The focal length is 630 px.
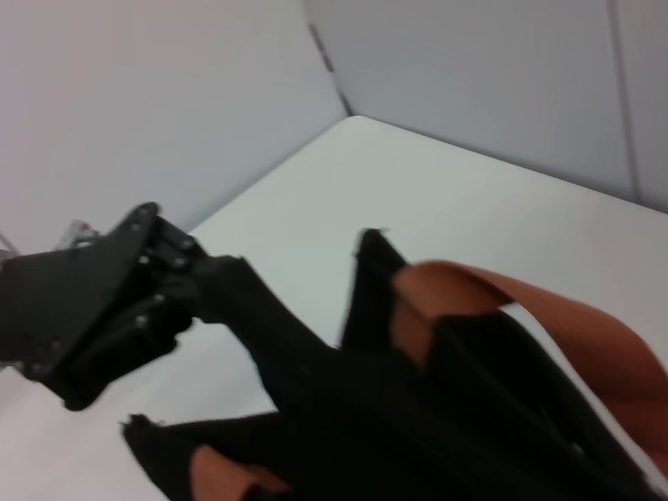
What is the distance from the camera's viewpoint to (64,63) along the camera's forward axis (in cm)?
62.3

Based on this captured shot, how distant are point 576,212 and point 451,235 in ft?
0.332

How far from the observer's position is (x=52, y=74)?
0.622 meters

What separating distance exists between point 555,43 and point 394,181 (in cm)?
22.5

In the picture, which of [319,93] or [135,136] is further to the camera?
[319,93]

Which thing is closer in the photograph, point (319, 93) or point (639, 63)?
point (639, 63)

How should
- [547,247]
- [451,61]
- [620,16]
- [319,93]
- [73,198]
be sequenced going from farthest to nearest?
[319,93] → [73,198] → [451,61] → [547,247] → [620,16]

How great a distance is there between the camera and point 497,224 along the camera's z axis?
0.530m

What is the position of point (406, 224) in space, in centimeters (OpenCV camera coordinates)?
(6.0, -2.5, 57.9)

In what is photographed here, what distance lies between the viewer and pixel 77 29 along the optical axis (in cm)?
61.8

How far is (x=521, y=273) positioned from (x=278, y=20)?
0.430 metres

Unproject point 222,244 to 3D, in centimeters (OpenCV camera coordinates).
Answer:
(-12.7, -0.8, 68.0)

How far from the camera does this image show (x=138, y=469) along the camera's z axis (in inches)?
19.20

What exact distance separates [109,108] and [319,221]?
0.251 metres

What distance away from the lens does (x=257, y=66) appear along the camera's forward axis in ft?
2.409

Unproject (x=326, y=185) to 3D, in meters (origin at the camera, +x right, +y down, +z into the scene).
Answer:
(-0.016, -0.073, 0.687)

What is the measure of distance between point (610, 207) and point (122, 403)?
17.10 inches

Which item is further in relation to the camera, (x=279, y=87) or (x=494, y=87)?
(x=279, y=87)

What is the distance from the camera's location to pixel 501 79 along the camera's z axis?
0.532 meters

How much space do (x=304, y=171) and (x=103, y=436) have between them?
35.2 centimetres

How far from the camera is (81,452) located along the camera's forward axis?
527 millimetres

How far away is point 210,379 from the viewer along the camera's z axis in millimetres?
530

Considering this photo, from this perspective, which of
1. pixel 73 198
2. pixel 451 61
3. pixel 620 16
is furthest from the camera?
pixel 73 198
